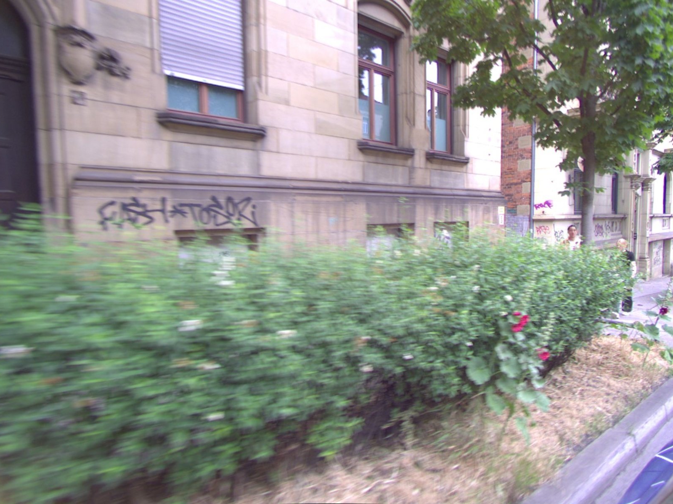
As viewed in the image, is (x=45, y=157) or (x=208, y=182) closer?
(x=45, y=157)

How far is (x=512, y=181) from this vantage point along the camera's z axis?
12.0m

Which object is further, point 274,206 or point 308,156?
point 308,156

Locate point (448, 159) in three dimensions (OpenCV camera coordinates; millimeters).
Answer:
(2097, -1670, 7844)

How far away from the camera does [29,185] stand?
4.03 m

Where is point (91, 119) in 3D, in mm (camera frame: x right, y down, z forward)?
(-2386, -1249, 4039)

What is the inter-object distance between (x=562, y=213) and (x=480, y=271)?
32.6ft

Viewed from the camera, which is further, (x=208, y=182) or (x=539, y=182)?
(x=539, y=182)

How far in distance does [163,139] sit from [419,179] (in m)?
4.37

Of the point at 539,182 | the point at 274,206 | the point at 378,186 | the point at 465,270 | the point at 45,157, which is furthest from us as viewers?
the point at 539,182

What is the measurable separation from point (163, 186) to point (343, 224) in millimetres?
2583

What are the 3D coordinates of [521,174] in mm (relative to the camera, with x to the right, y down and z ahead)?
(5217, -2116, 11799)

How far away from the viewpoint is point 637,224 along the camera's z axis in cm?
1527

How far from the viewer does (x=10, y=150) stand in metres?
3.91

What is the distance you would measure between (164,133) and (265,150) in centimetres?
126

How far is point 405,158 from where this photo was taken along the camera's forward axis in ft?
23.1

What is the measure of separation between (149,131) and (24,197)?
4.37ft

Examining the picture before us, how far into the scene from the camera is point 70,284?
133 cm

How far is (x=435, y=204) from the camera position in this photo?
24.5ft

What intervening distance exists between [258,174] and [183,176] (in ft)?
3.19

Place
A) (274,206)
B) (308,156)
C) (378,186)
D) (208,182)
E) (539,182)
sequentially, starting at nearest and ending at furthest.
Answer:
(208,182)
(274,206)
(308,156)
(378,186)
(539,182)

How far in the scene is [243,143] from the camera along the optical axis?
16.7 ft

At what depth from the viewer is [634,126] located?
464 centimetres
